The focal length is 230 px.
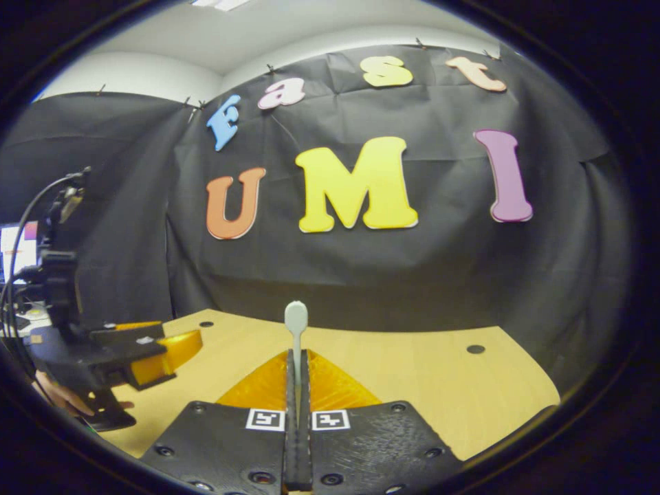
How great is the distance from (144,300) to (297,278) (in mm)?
925

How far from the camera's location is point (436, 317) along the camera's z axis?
0.56 metres

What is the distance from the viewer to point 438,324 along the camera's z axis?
566 millimetres

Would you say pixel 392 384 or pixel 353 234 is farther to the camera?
pixel 353 234

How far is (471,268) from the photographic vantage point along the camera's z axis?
51.1 centimetres

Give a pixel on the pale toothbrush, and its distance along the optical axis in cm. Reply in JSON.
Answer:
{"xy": [296, 328], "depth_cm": 13.3}

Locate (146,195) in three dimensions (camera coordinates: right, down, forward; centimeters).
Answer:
(-99.0, -34.2, 86.2)

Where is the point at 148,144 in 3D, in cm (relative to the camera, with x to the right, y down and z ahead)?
(-103.4, -72.3, 81.8)

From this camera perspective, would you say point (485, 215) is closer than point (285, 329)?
Yes

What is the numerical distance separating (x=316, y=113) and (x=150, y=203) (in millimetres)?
977

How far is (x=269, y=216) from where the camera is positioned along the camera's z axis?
752mm

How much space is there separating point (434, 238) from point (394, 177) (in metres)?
0.22

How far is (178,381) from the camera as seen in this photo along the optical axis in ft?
1.03

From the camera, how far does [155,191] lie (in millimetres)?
882

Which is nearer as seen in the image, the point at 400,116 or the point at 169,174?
the point at 400,116

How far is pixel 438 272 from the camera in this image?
547 millimetres

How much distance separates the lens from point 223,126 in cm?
87.2

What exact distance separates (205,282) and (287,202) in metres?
0.56
